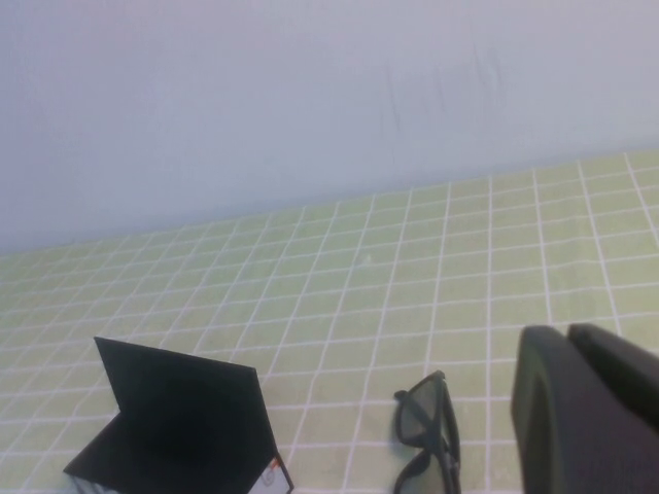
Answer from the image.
What distance separates point column 567, row 60 from the camera? Reply in plain English.
Answer:
Point column 567, row 60 sits 0.650 m from the camera.
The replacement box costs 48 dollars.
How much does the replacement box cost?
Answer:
The replacement box costs 48 dollars.
distance camera point column 410, row 211
Reply in plain English.
Answer:
The estimated depth of point column 410, row 211 from the camera is 0.733 m.
Give me the range from the camera to point column 198, row 96. Reply in plain English.
Answer:
From where the picture was taken, point column 198, row 96 is about 0.755 m away.
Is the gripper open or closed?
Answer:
I can't tell for sure, because only a blurry dark part is visible at the lower right edge.
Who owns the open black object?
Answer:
Can't tell from the photo.
how far is it point column 567, row 60 to the case at column 179, row 421
Reply in plain English.
Answer:
The estimated distance from the case at column 179, row 421 to point column 567, row 60 is 0.519 m.
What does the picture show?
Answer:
An open black box-like object and a smaller dark object sit on a pale tiled surface with a plain wall behind, and a blurry dark shape is at the lower right.
